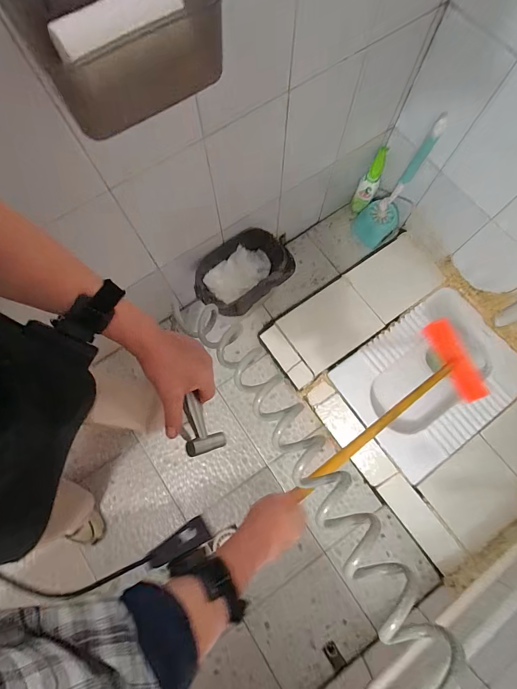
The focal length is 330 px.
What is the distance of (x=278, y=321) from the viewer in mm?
1165

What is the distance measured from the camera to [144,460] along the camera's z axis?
108.4cm

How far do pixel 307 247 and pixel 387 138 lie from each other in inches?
16.12

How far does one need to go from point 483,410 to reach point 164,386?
1117mm

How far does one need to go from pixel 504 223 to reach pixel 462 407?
0.578 metres

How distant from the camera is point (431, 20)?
76.6 cm

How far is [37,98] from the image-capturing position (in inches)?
16.07

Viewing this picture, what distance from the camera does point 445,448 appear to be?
1.052 m

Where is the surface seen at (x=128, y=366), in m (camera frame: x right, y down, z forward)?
(-0.365, 0.061, 0.923)

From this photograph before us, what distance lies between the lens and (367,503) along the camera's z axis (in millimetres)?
1041

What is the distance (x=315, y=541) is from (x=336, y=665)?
1.042 ft

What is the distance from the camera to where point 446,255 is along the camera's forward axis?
1.137 m

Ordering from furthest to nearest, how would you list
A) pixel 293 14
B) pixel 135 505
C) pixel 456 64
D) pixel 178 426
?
pixel 135 505 → pixel 456 64 → pixel 293 14 → pixel 178 426

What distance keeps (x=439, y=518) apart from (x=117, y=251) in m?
1.177

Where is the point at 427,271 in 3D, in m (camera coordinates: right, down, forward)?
(0.620, -0.268, 1.203)

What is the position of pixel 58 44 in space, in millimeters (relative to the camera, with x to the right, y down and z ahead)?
(-212, -319, 349)

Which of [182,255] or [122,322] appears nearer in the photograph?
[122,322]

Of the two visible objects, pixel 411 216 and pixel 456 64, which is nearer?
pixel 456 64

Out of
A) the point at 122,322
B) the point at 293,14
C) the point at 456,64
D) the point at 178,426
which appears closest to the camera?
the point at 122,322

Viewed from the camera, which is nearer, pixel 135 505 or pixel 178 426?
pixel 178 426

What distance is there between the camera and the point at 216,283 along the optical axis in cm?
101.1

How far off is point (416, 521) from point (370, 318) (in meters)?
0.657

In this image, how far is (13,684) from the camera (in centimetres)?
19.2
